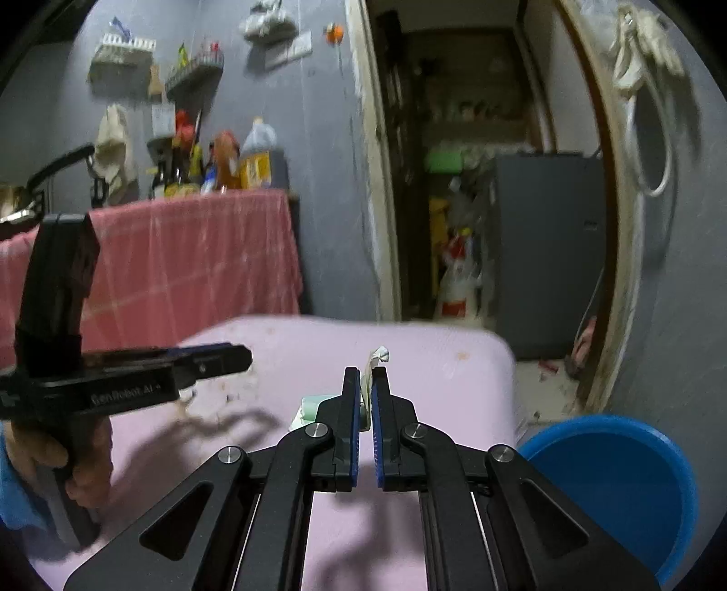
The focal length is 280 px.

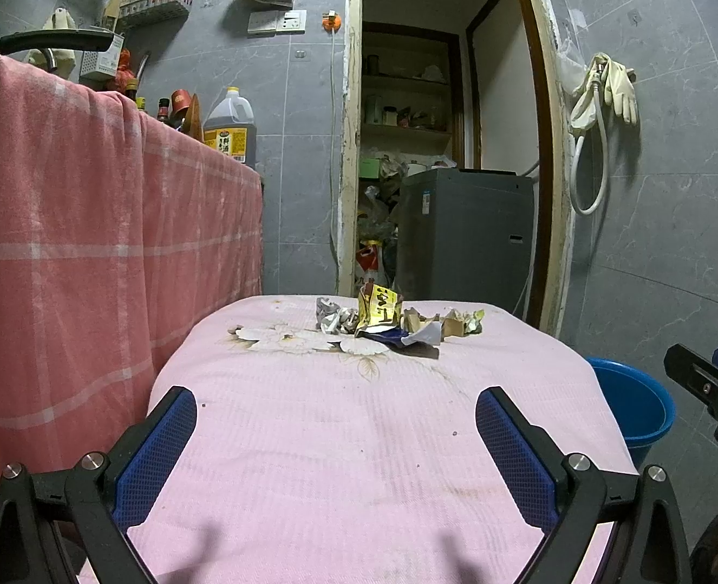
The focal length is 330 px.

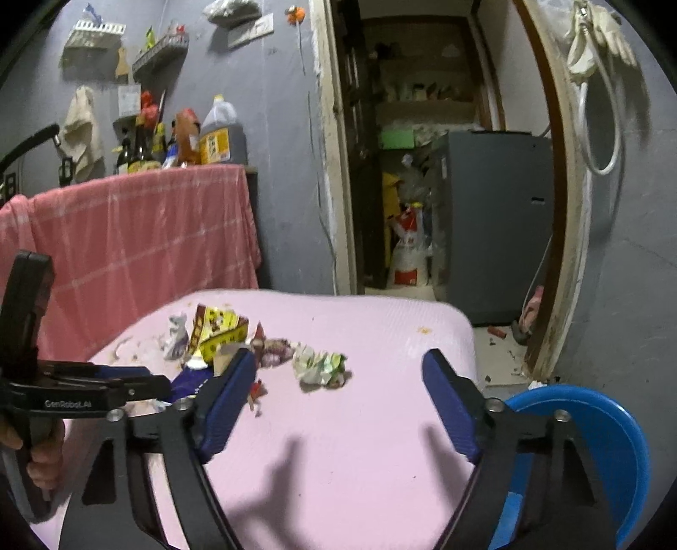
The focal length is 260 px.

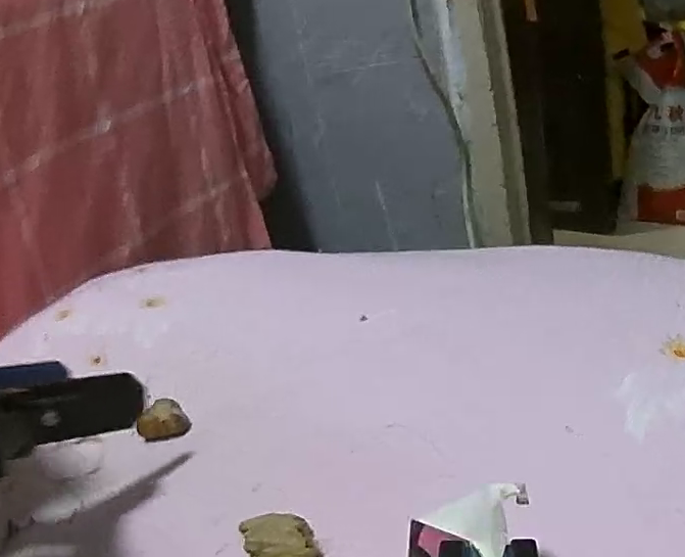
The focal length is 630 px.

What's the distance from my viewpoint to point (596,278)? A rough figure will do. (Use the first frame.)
Its depth is about 0.82 m.

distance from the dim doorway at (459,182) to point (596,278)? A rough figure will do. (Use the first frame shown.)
They're about 0.96 m apart.

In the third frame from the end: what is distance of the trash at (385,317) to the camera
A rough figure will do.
Looks like 0.39 m.

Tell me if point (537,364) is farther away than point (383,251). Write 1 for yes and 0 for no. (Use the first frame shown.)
1

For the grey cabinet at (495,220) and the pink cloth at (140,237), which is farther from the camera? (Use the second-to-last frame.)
The grey cabinet is deeper.

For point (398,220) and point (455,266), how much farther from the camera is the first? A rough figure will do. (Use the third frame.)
Close to 0.54 m.

